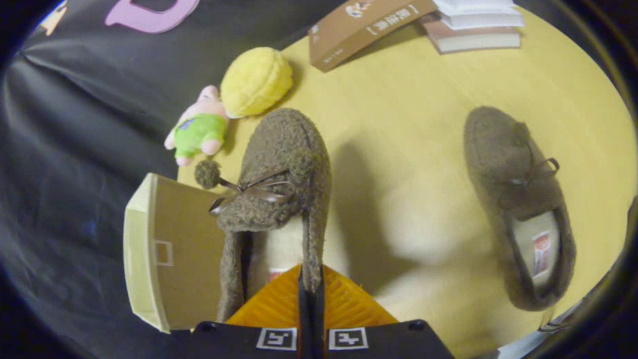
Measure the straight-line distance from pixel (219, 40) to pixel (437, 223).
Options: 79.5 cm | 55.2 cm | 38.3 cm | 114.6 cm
79.5 cm
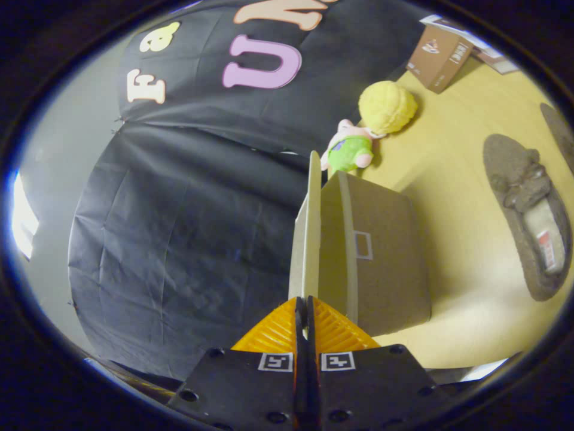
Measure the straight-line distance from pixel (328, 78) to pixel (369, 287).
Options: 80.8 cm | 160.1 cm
80.8 cm
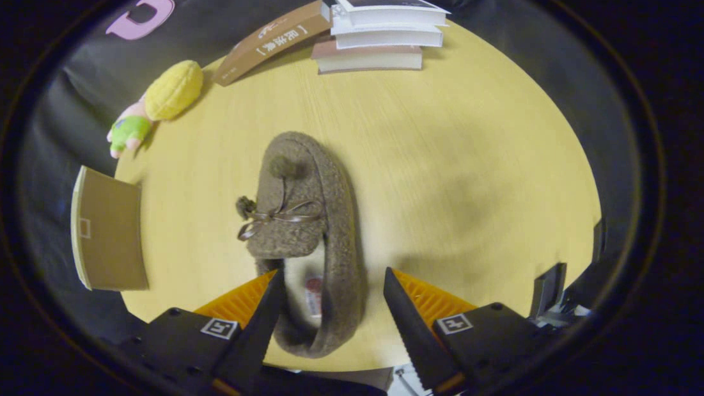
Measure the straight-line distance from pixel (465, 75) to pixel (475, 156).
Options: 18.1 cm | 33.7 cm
18.1 cm
